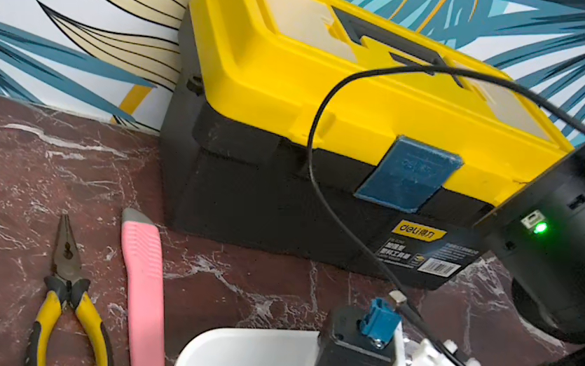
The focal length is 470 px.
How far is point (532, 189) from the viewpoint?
9.28 inches

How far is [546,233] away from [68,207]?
0.327 metres

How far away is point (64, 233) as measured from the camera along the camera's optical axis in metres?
0.345

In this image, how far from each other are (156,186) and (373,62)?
8.35 inches

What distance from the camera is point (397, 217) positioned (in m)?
0.475

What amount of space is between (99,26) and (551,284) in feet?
1.368

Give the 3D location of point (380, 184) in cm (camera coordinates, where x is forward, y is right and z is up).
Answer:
(42.4, 6.6, -0.5)

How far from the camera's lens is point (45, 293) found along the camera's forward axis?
1.011ft

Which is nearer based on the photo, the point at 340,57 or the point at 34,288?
the point at 34,288

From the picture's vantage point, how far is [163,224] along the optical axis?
0.429 meters

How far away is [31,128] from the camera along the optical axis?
420 millimetres

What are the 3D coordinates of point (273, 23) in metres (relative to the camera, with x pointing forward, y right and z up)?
(0.366, -0.018, 0.102)

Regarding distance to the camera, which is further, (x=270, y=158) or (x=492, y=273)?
(x=492, y=273)

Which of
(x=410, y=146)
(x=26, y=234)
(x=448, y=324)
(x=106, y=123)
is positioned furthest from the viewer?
(x=448, y=324)

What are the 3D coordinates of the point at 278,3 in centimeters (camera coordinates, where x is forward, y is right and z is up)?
(40.7, -1.7, 12.7)

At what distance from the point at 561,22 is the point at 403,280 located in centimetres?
33.5

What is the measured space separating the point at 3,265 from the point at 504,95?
48.3cm

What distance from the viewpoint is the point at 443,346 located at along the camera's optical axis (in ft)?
0.856

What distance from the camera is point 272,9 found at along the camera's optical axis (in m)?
0.390

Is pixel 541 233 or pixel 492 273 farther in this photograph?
pixel 492 273

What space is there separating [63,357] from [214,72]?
214mm

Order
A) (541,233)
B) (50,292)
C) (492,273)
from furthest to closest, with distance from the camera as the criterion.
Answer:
(492,273), (50,292), (541,233)

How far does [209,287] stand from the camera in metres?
0.404
